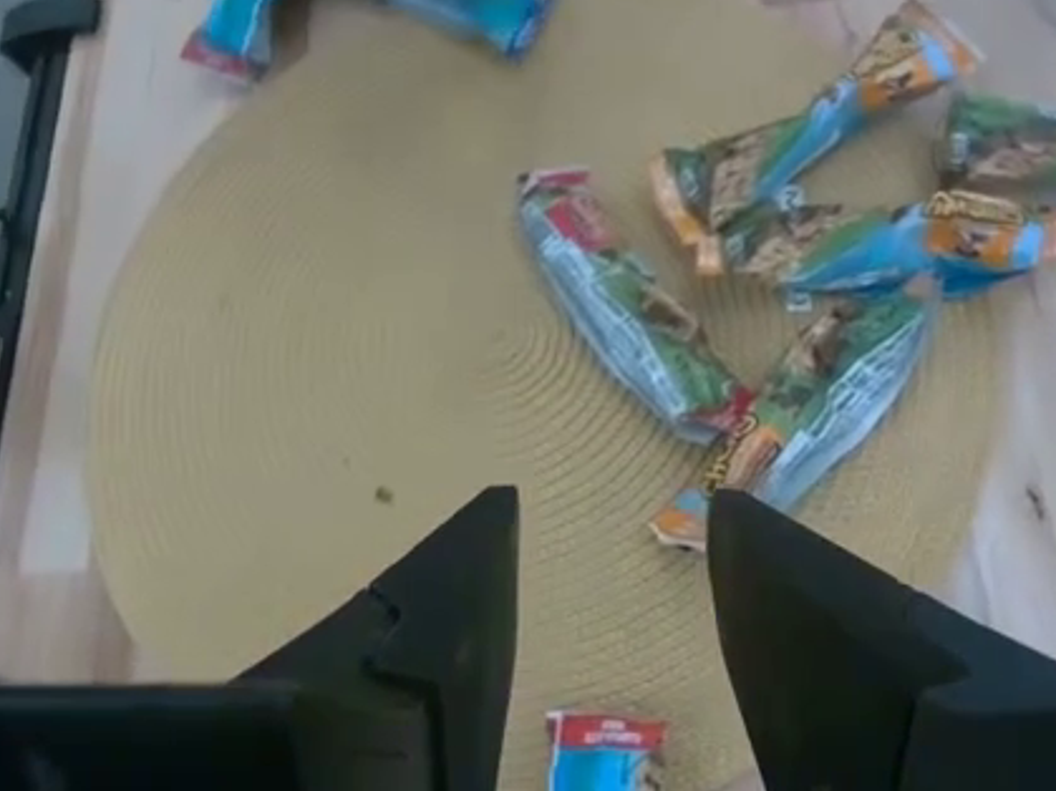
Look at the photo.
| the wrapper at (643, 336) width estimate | 3cm |
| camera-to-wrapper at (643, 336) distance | 30cm |
